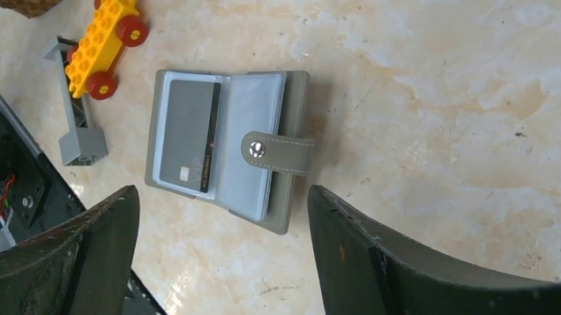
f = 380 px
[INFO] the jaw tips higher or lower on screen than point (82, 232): higher
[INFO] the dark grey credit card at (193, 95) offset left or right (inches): left 1.1
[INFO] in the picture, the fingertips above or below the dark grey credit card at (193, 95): below
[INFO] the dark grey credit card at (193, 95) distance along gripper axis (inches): 5.6
